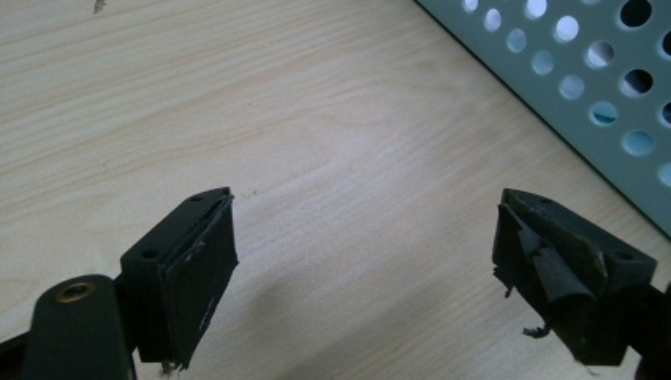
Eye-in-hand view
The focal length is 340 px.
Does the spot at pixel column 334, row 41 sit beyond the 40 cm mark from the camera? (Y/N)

N

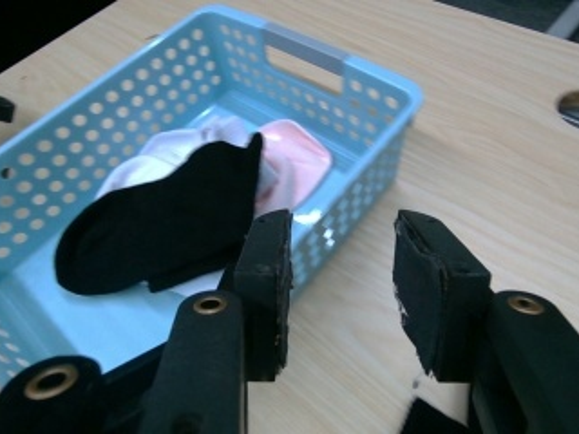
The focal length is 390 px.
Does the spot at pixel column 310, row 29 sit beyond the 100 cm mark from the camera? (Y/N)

N

